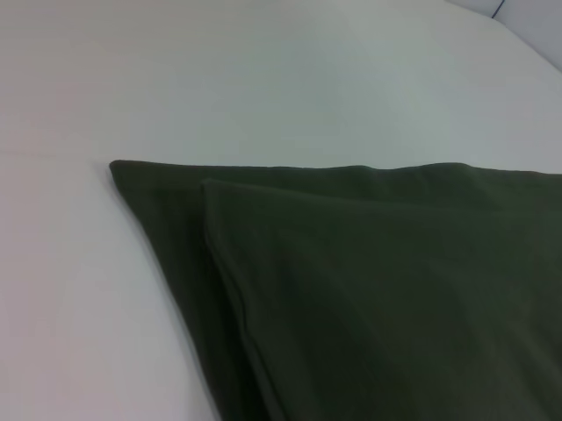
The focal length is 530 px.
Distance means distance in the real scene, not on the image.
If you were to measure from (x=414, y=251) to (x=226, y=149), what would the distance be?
135 millimetres

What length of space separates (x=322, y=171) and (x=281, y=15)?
27.4 centimetres

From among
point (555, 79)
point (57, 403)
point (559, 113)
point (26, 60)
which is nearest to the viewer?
point (57, 403)

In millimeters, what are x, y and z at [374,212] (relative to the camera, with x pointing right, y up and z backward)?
(65, 0, -350)

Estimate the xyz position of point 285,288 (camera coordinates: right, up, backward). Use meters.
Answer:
(0.005, -0.038, -0.268)

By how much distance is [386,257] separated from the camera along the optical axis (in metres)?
0.32

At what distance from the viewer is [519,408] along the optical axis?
0.898 feet

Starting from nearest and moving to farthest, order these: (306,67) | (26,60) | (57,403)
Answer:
(57,403) → (26,60) → (306,67)

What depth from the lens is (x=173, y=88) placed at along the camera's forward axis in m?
0.38

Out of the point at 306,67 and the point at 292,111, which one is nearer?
the point at 292,111

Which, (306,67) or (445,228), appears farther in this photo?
(306,67)

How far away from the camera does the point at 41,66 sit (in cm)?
33.2

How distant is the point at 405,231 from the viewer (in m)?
0.35

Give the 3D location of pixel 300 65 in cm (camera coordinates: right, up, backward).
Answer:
(2.4, 13.7, -49.4)

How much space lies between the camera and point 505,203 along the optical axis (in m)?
0.44

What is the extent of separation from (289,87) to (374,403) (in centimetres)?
28.4

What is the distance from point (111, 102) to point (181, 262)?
0.13 m

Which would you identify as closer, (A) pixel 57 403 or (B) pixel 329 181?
(A) pixel 57 403

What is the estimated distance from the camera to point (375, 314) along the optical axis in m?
0.28

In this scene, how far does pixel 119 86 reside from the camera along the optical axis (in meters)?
0.35

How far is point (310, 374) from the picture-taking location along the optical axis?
23.8cm

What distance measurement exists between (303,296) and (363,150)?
183 mm

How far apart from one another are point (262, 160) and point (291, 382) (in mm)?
162
